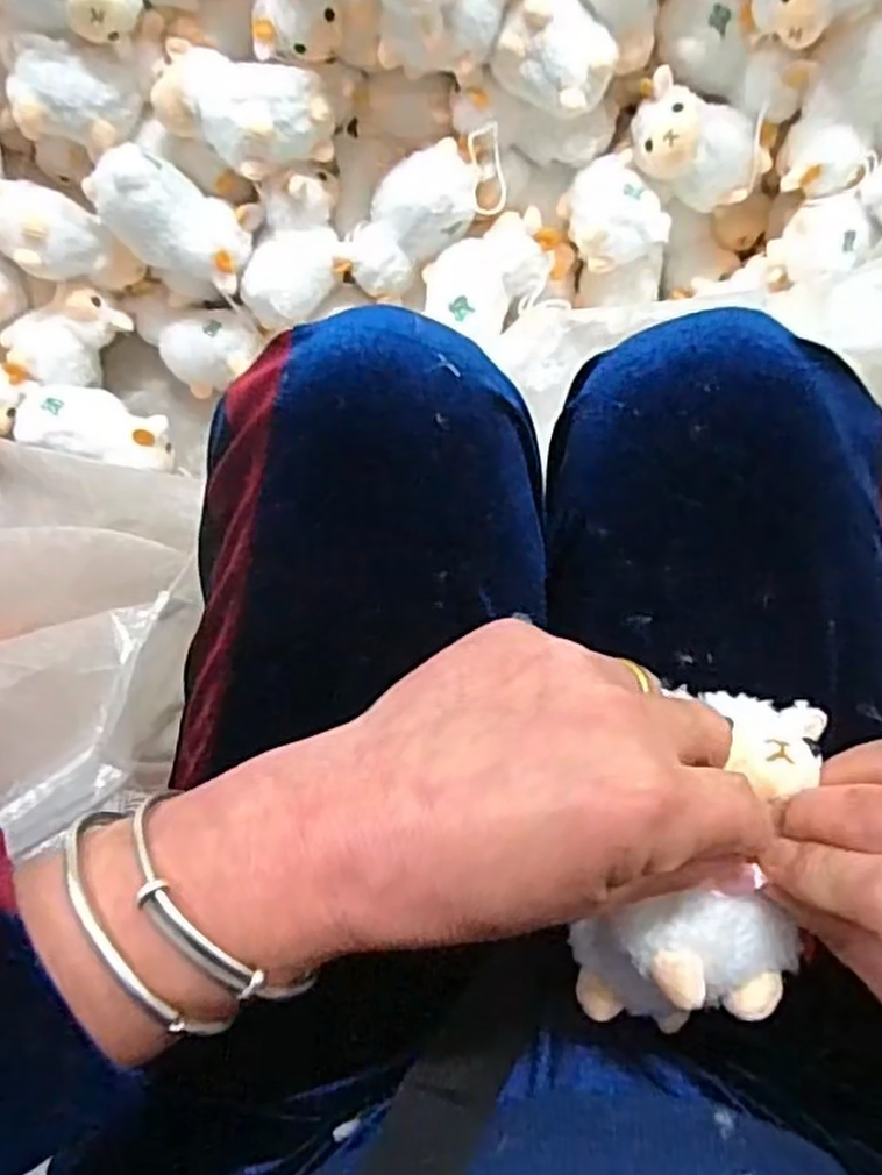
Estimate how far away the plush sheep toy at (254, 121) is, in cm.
64.2
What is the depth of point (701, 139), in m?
0.61
